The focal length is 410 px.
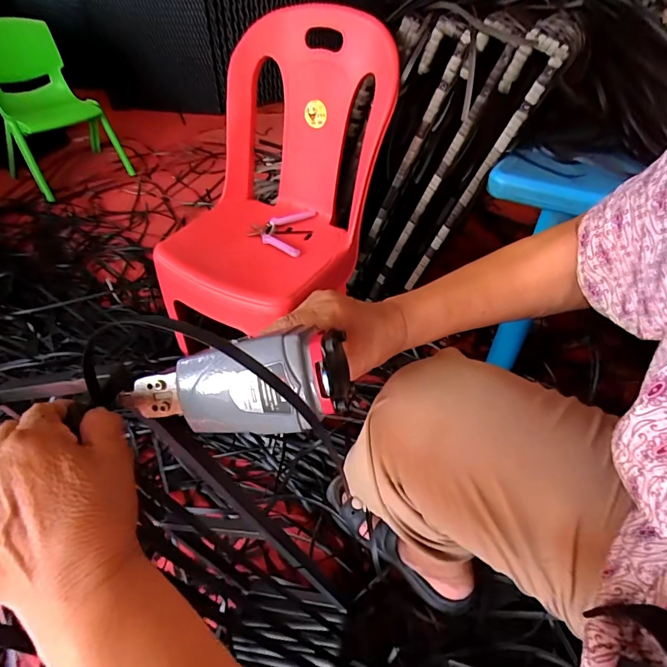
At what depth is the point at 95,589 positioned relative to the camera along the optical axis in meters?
0.188

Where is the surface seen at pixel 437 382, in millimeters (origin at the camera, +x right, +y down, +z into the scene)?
(82, 39, 332)

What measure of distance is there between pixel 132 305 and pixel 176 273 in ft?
1.578

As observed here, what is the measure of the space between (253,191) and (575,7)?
2.132 ft

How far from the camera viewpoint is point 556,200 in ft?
2.043

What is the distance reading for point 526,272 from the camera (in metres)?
0.377

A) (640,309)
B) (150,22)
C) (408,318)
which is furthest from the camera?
(150,22)

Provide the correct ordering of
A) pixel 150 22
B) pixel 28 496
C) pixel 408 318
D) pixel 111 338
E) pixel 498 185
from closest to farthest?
pixel 28 496 < pixel 408 318 < pixel 498 185 < pixel 111 338 < pixel 150 22

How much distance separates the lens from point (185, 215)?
153.4 centimetres

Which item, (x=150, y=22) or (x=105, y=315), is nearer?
(x=105, y=315)

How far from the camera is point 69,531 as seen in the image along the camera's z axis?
0.661ft

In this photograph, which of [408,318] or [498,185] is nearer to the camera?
[408,318]

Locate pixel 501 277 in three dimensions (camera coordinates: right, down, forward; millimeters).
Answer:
(154, -52, 381)

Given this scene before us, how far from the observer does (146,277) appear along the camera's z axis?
1221 mm

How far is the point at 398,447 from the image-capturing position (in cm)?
33.7

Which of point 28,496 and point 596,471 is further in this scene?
point 596,471

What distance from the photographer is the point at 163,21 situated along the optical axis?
197.5 cm

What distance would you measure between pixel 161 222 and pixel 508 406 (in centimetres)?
144.0

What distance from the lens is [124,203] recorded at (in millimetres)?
1558

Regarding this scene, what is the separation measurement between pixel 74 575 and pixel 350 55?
0.808m

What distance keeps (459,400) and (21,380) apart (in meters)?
0.988

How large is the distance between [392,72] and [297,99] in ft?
0.671

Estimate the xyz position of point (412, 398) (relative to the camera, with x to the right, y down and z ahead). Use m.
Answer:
(0.063, 0.052, 0.330)
